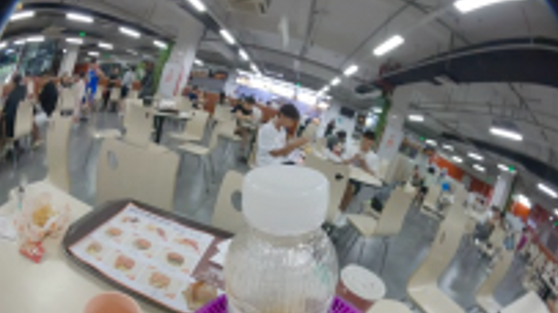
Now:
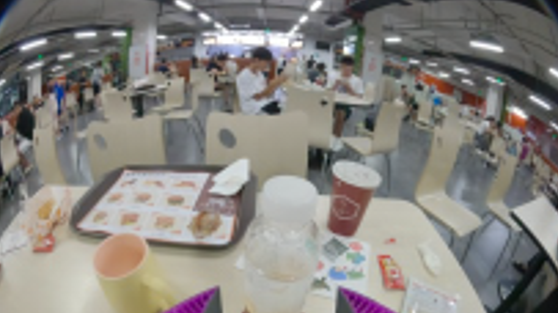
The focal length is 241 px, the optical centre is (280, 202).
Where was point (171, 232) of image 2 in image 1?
[165, 294]
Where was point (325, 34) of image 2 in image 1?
[352, 101]
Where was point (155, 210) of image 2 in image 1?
[152, 263]
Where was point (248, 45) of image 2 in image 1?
[277, 94]
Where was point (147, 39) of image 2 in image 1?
[184, 60]
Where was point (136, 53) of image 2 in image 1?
[170, 70]
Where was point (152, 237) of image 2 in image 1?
[144, 293]
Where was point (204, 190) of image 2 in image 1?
[206, 256]
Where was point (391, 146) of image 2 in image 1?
[394, 231]
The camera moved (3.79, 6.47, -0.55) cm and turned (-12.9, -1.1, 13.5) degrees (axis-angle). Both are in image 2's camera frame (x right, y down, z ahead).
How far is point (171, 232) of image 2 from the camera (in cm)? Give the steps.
In image 1: (165, 294)
Lens distortion: too large to triangulate
Depth by eye ≈ 41.1 cm
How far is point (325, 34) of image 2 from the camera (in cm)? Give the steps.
In image 1: (352, 101)
Lens distortion: too large to triangulate
Depth by eye ≈ 642.4 cm
